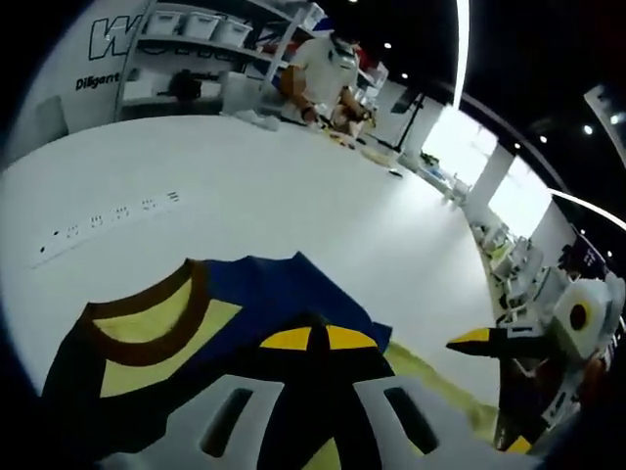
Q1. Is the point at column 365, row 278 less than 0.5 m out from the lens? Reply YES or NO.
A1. YES.

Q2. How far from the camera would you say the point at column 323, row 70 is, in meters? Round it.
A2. ~0.99 m.

